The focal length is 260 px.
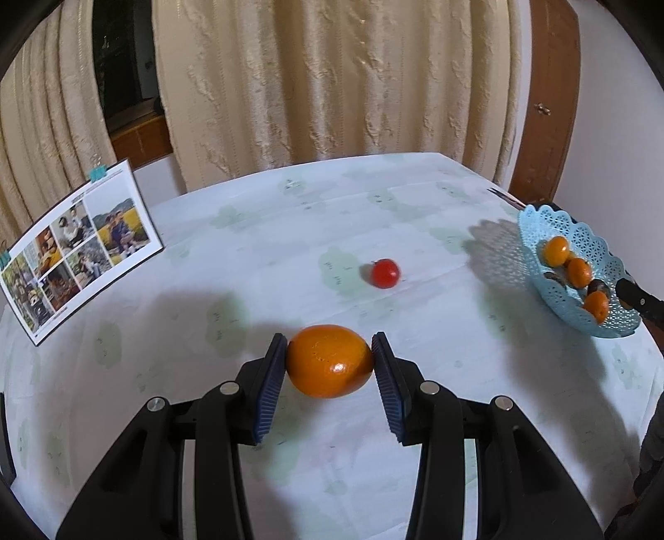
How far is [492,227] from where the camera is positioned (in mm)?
308

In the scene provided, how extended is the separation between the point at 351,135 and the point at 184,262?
1.863 ft

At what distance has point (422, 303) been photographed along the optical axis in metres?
0.22

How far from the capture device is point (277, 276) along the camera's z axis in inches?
10.08

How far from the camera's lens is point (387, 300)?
0.23 meters

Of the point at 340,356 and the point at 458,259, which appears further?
the point at 458,259

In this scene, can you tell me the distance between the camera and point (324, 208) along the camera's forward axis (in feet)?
1.12

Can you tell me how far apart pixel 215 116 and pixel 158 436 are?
2.086ft

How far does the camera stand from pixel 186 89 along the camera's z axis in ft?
1.30

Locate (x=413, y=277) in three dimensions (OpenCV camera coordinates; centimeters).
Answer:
(8.5, 0.3, 24.7)

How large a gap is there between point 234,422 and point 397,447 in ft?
0.41

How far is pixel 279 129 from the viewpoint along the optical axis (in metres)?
0.60

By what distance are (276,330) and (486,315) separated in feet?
0.63

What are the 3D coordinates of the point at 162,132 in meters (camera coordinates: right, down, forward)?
(-0.427, -0.364, 0.477)

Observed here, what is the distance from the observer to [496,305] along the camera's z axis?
0.21 m

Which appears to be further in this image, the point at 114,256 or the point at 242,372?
the point at 114,256

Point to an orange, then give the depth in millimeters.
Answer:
[329, 360], 103 millimeters

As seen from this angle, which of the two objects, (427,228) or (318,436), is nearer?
(318,436)
